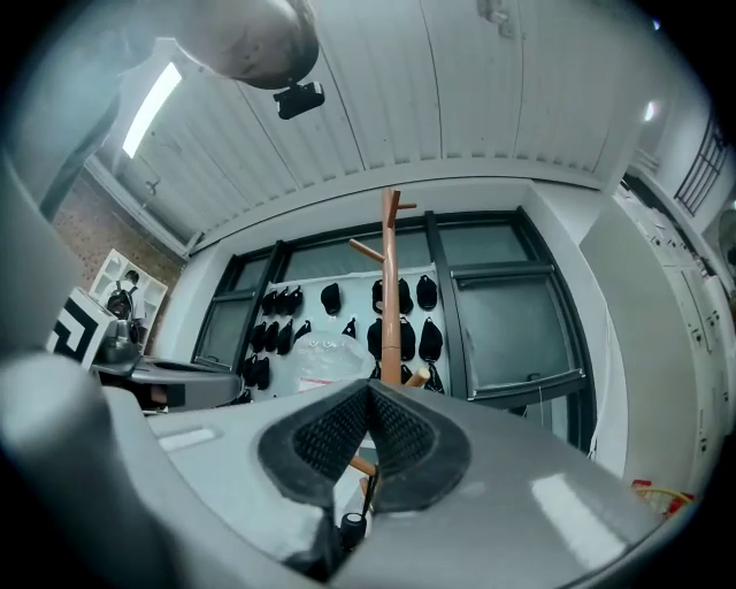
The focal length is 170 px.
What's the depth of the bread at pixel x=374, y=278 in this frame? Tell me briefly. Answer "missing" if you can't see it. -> missing
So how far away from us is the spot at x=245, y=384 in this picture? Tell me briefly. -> Somewhere near 1.20m.
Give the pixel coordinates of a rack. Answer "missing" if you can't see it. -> x=391, y=298
